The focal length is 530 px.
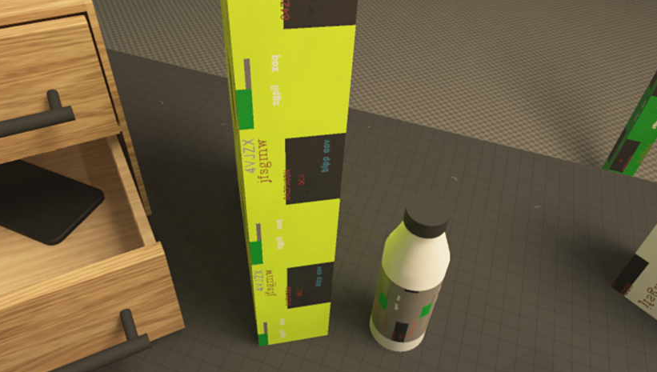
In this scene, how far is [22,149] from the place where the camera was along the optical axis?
1.344 feet

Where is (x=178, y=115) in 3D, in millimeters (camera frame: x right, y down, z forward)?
(-185, -87, 649)

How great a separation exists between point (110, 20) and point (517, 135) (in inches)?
79.50

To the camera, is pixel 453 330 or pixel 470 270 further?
pixel 470 270

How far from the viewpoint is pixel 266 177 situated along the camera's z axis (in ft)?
0.993

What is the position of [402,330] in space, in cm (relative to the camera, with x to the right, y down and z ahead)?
(5.9, 11.4, 41.6)

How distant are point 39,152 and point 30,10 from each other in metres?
0.112

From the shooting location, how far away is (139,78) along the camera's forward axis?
2.299ft

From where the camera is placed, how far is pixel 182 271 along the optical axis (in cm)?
48.6

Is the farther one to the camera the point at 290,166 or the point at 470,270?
the point at 470,270

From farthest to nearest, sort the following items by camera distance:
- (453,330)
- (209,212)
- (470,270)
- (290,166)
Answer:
(209,212)
(470,270)
(453,330)
(290,166)

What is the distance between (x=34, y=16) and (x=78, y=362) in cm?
23.9

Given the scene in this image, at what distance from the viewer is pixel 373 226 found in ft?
1.758

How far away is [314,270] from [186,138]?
1.020 ft

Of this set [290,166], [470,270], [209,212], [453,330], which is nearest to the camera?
[290,166]

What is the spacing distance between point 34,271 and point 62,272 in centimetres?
2.5

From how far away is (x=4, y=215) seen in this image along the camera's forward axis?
50.2 cm

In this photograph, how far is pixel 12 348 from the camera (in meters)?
0.358

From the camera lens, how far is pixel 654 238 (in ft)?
1.444

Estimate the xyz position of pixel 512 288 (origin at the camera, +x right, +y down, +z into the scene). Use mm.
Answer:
(172, 95, 490)

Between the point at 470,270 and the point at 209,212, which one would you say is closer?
the point at 470,270

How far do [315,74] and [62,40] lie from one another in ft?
0.712

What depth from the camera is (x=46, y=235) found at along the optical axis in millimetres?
488
